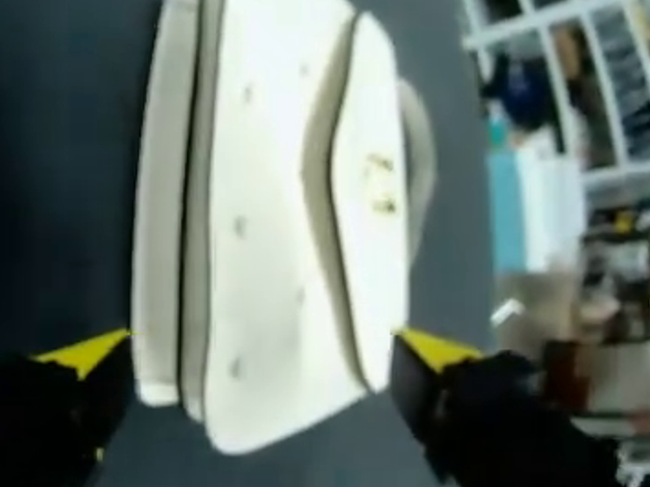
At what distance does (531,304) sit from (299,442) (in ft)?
13.928

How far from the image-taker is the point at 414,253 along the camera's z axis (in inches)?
12.53

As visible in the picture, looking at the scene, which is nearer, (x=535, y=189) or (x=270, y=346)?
(x=270, y=346)

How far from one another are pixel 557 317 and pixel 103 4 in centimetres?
473.8

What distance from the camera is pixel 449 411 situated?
76 millimetres

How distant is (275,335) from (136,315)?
6.2 centimetres

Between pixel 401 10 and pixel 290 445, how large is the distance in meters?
0.395

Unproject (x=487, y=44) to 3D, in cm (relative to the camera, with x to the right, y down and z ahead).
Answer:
(134.5, -148.3, 259.4)

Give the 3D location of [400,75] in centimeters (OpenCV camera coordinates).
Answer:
(7.1, -14.7, 32.4)

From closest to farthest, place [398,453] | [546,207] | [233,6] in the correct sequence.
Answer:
1. [233,6]
2. [398,453]
3. [546,207]

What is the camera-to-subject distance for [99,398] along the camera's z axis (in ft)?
0.275

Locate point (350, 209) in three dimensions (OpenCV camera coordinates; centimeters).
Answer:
(1.0, -1.3, 15.7)

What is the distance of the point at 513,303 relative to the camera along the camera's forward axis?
3.301m

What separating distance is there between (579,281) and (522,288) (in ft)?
2.343

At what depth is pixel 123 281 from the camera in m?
0.147

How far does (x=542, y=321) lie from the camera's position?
3928mm

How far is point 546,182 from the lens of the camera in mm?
1468

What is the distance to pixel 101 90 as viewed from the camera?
0.138 meters

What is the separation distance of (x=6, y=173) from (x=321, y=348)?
141 millimetres

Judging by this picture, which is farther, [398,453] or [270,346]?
[398,453]

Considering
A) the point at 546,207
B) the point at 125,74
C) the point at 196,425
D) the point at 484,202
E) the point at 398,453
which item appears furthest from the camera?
the point at 546,207

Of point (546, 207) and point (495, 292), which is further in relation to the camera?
point (546, 207)

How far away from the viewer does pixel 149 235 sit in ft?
0.480
